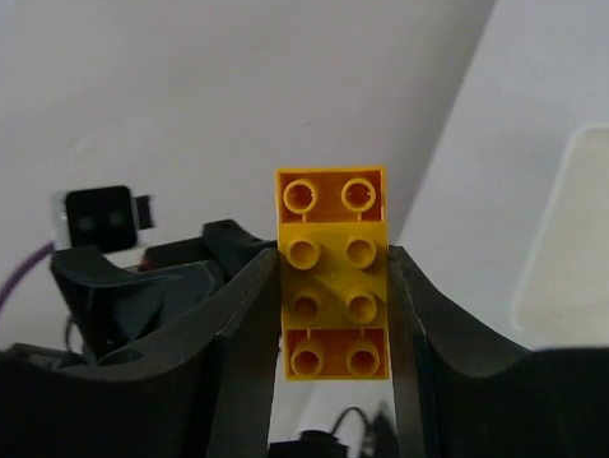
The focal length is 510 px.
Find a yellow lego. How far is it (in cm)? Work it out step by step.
Location: (333, 227)
Edges: (331, 169), (335, 378)
Apparent size = √((335 − 331)² + (378 − 169)²) = 209 px
Real size ≈ 6.0 cm
Depth = focal length × real size / apparent size = 510 × 6.0 / 209 = 14.6 cm
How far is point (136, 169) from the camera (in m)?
0.654
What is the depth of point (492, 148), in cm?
57.7
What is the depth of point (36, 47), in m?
0.586
